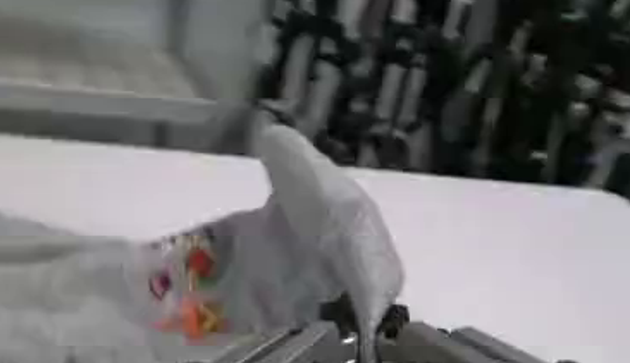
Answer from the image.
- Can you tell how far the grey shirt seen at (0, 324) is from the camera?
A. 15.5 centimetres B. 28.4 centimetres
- B
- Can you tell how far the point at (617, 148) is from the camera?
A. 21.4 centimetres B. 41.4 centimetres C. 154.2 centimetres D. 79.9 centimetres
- C
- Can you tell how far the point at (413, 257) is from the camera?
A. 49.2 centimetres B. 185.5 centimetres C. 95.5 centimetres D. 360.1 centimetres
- A
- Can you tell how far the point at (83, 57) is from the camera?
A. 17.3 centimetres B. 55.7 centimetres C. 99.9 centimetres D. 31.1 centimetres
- C
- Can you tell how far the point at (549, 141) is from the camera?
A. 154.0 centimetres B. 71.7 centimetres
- A
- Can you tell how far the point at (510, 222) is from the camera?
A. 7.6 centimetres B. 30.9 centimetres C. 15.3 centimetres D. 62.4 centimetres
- D
